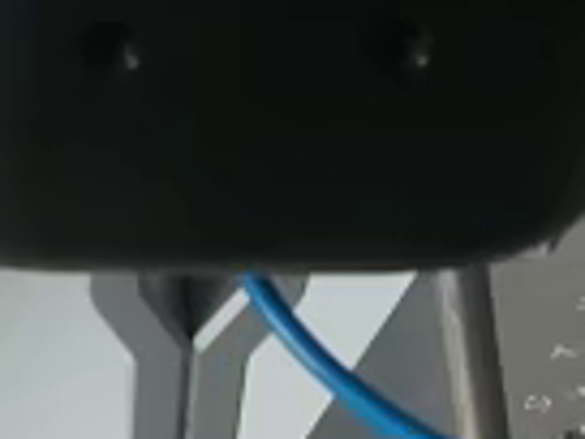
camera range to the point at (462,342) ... 20.9 cm
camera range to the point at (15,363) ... 164.7 cm
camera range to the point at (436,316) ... 36.0 cm
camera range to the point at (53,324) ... 170.7 cm
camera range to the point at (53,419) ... 153.0 cm
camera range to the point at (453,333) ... 20.9 cm
